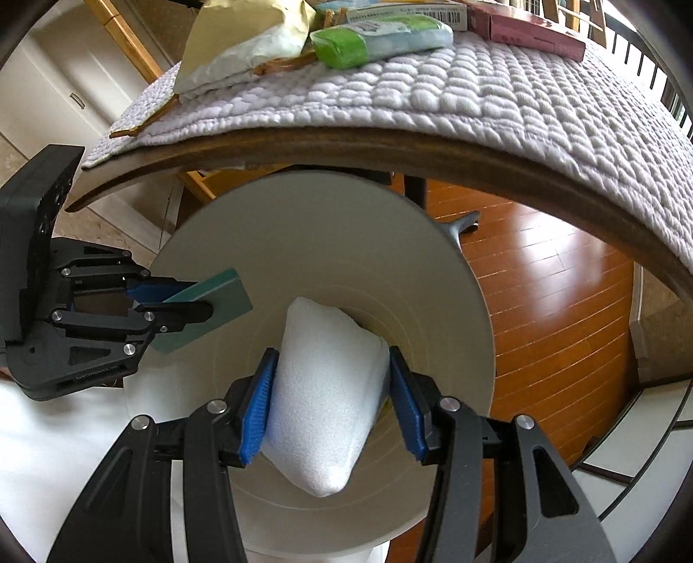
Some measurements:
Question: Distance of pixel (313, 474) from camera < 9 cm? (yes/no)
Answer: Yes.

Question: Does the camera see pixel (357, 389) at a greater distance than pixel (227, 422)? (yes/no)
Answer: Yes.

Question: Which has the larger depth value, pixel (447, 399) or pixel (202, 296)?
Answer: Pixel (202, 296) is the farther one.

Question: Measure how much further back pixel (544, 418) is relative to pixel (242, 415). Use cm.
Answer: Approximately 58 cm.

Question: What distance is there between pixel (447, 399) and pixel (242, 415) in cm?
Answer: It comes to 6 cm.

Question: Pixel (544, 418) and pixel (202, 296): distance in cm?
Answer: It comes to 106 cm.

